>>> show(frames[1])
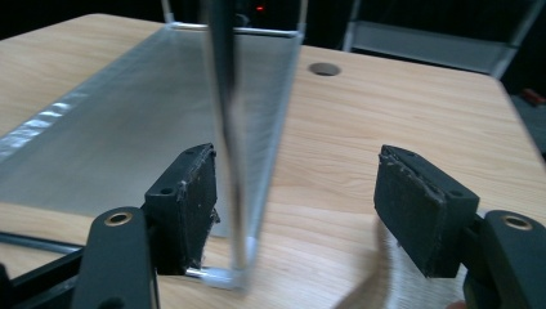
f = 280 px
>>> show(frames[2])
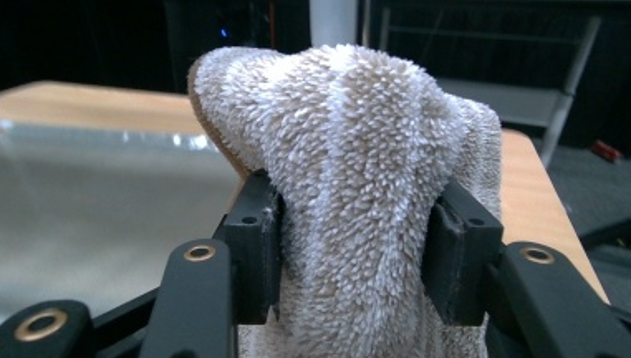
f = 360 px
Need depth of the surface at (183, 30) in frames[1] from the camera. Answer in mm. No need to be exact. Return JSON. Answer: {"result_mm": 545}
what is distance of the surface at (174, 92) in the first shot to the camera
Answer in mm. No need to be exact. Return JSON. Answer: {"result_mm": 361}
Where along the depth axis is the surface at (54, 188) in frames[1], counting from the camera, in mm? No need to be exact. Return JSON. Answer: {"result_mm": 234}
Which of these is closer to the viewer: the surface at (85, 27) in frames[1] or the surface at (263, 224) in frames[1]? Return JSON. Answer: {"result": "surface at (263, 224) in frames[1]"}
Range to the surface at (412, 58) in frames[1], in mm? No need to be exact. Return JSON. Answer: {"result_mm": 1456}
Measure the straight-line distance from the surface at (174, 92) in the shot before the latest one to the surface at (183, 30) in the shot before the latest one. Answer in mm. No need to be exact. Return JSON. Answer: {"result_mm": 251}
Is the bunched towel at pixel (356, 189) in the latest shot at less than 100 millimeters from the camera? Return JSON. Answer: {"result": true}
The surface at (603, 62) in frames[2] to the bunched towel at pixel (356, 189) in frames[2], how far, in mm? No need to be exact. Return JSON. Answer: {"result_mm": 1948}
